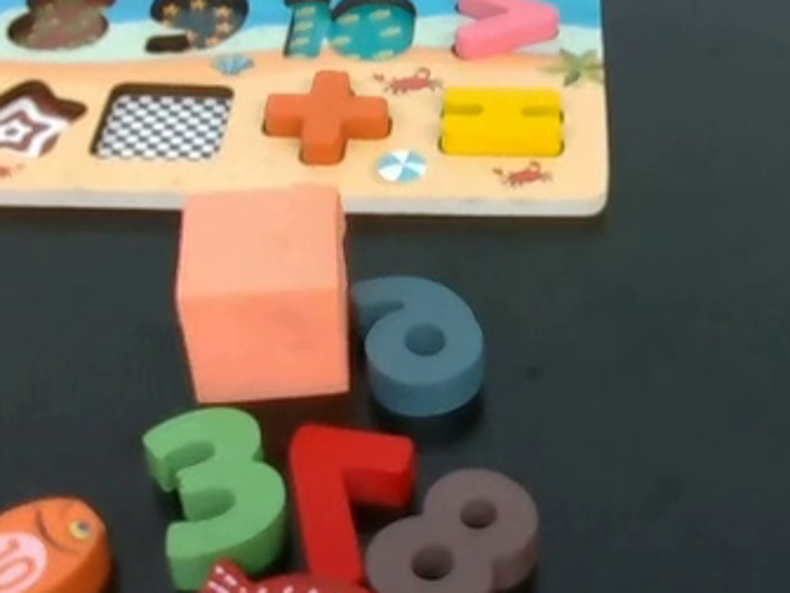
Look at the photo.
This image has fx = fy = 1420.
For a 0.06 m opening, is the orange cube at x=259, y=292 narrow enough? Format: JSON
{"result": true}
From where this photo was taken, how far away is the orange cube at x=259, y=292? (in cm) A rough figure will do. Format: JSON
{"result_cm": 28}
